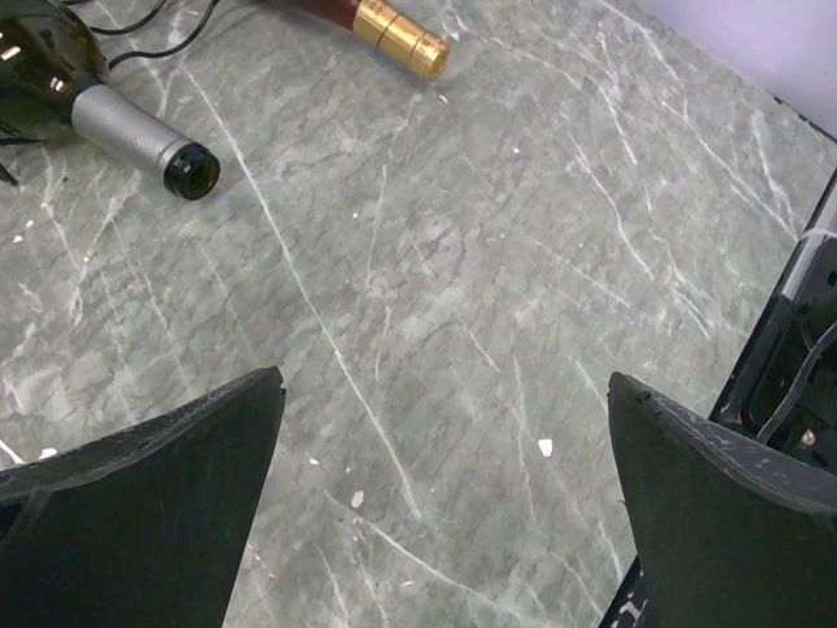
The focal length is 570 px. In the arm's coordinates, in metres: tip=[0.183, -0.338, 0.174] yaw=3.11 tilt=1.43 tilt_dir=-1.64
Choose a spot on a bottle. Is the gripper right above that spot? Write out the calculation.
Bottle: at (8, 51)
Where the gripper would land: (374, 508)
Error right in the picture ≈ -0.202 m
Error up in the picture ≈ 0.183 m
Picture right, in the arm's axes = (cos(yaw), sin(yaw)) = (cos(3.11), sin(3.11)) = (-1.000, 0.032)
Picture up, in the arm's axes = (-sin(yaw), cos(yaw)) = (-0.032, -1.000)
Move = error right · picture right + error up · picture up = -0.202 · (-1.000, 0.032) + 0.183 · (-0.032, -1.000) = (0.196, -0.189) m
Goal = tip + move = (0.183, -0.338) + (0.196, -0.189) = (0.379, -0.527) m
Distance to move = √(0.196² + (-0.189)²) = 0.272 m
Lined up (within 0.02 m)? 0.272 ≥ 0.02, so no
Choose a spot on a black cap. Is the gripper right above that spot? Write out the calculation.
Black cap: at (192, 170)
Where the gripper would land: (374, 508)
Error right in the picture ≈ -0.109 m
Error up in the picture ≈ 0.139 m
Picture right, in the arm's axes = (cos(yaw), sin(yaw)) = (cos(3.11), sin(3.11)) = (-1.000, 0.032)
Picture up, in the arm's axes = (-sin(yaw), cos(yaw)) = (-0.032, -1.000)
Move = error right · picture right + error up · picture up = -0.109 · (-1.000, 0.032) + 0.139 · (-0.032, -1.000) = (0.105, -0.142) m
Goal = tip + move = (0.183, -0.338) + (0.105, -0.142) = (0.288, -0.480) m
Distance to move = √(0.105² + (-0.142)²) = 0.177 m
Lined up (within 0.02 m)? 0.177 ≥ 0.02, so no
